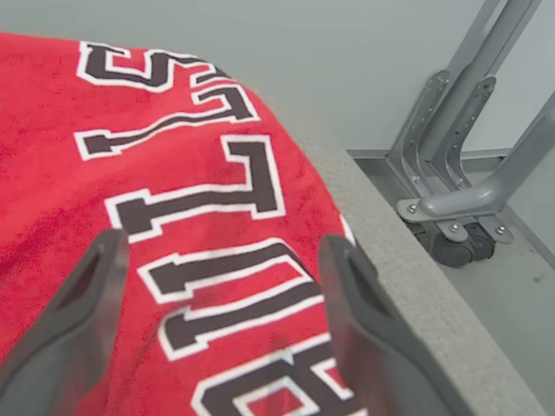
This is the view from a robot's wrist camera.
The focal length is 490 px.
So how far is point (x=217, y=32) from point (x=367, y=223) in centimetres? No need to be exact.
44 cm
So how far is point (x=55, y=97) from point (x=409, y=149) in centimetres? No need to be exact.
79 cm
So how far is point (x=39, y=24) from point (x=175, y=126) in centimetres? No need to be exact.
50 cm
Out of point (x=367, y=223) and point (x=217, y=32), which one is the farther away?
point (x=217, y=32)
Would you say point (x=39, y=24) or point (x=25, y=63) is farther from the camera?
point (x=39, y=24)
